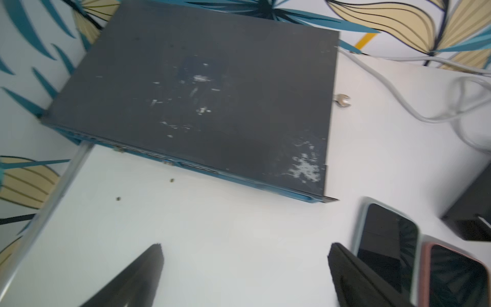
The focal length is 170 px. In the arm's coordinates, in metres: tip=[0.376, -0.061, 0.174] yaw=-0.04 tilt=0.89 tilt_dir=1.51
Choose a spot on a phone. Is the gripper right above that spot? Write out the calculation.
Phone: at (440, 280)
Where the gripper would land: (241, 240)
Offset right in the image ~ 0.251 m
Offset up in the image ~ -0.042 m
Image right, in the arm's axes = (cos(yaw), sin(yaw)) = (cos(-0.04), sin(-0.04)) = (0.999, -0.040)
Image up, in the arm's axes = (-sin(yaw), cos(yaw)) = (0.040, 0.999)
Move = offset right * image right + offset up * image up = 0.251 * (0.999, -0.040) + (-0.042) * (0.040, 0.999) = (0.249, -0.052) m
Goal = tip + move = (0.376, -0.061) + (0.249, -0.052) = (0.625, -0.113) m
Length of the move = sqrt(0.249**2 + (-0.052)**2) = 0.254 m
Lined up (within 0.02 m)? 0.254 >= 0.02, so no
